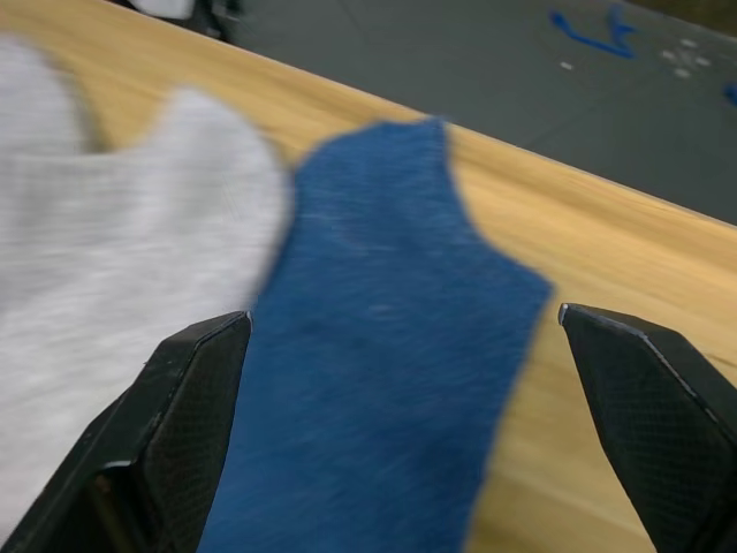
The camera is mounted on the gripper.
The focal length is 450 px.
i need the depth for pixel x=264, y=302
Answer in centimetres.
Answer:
Around 16.2 centimetres.
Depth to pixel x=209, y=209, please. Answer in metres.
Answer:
The depth is 0.173 metres.
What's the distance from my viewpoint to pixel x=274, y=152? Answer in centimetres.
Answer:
Maybe 18.0 centimetres.
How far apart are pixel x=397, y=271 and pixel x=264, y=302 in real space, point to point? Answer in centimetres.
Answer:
Estimated: 4.9 centimetres.
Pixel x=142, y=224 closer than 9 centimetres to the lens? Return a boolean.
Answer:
false
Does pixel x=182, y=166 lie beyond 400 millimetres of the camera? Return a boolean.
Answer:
false
